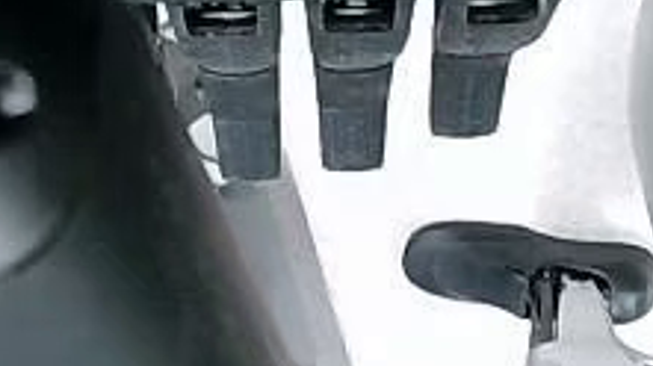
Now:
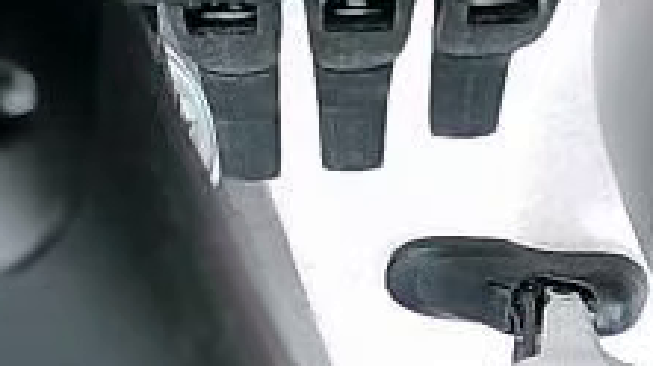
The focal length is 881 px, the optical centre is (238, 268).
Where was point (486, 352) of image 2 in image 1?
[504, 335]
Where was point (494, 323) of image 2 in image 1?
[511, 308]
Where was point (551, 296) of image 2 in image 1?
[567, 284]
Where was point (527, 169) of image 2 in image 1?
[548, 158]
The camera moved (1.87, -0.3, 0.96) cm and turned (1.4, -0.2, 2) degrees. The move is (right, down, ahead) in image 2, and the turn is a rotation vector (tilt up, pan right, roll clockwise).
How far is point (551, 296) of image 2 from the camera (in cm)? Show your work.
Same point in image 1: (567, 284)
Lens distortion: small
Corrected for the turn = (567, 284) rotated by (-1.4, 0.2, -2) degrees = (571, 294)
Disparity in x = 571 - 551 = 20 px
Pixels from centre = 571 - 238 = 333 px
Depth = (focal length * move right - pixels from centre * move ahead) / disparity = (881 * 1.87 - 333 * 0.96) / 20 = (1647.47 - 319.68) / 20 = 1327.79 / 20 = 66.4 cm
